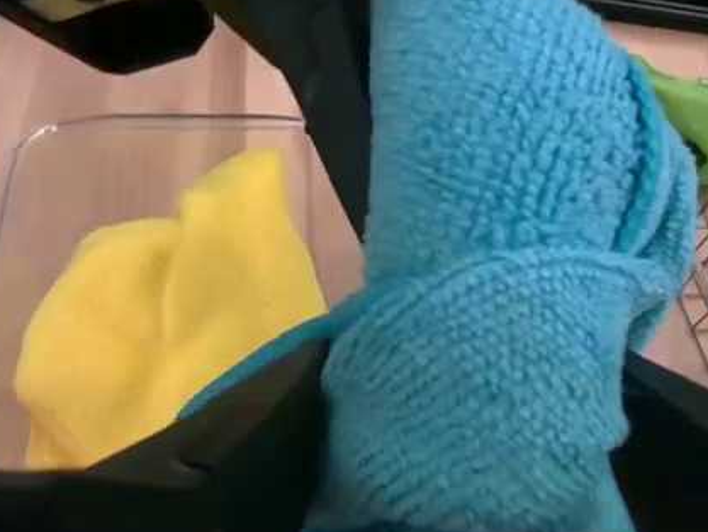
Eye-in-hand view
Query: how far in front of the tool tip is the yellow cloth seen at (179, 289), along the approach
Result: Close to 4.3 inches.
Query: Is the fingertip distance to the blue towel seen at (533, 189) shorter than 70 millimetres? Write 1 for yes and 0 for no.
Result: 1
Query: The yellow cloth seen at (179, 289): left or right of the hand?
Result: The answer is left.
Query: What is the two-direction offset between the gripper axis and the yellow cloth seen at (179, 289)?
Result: The gripper should go 4.2 inches left and 1.2 inches down.
